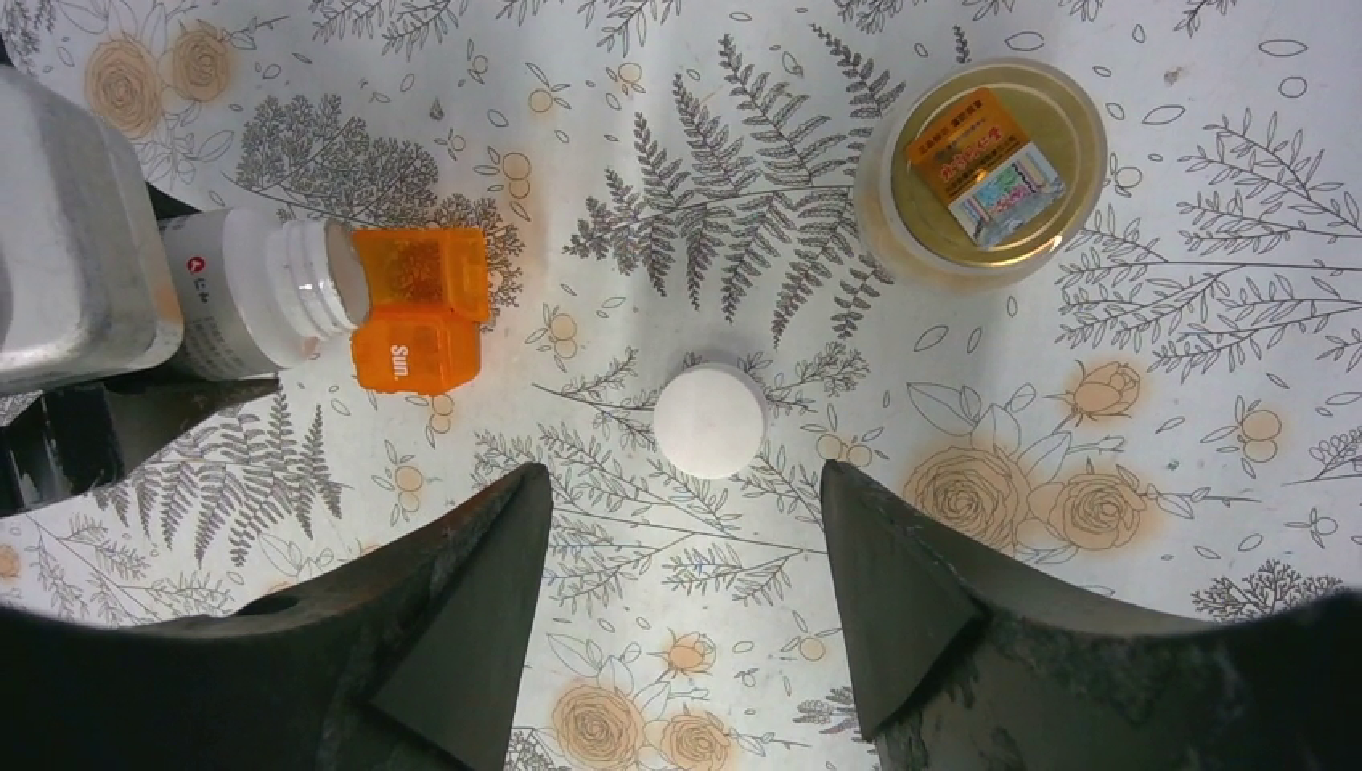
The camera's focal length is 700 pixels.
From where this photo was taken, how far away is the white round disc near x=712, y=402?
237 mm or so.
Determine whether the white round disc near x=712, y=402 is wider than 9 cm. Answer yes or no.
no
